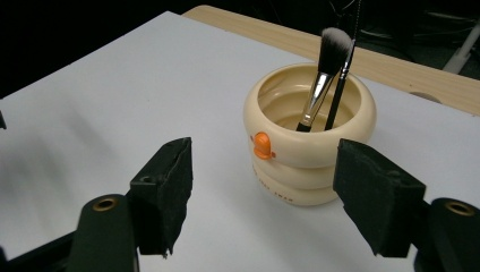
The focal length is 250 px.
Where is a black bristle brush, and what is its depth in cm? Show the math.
Position in the image: (335, 39)
Edge pixels: (316, 113), (338, 30)
Size in the image = √((338 − 316)² + (113 − 30)²) = 86 px
Real size ≈ 6.6 cm
Distance from the camera = focal length × real size ÷ size in the image = 250 × 6.6 ÷ 86 = 19.2 cm
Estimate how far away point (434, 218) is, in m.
0.06
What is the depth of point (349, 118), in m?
0.22
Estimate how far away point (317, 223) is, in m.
0.22
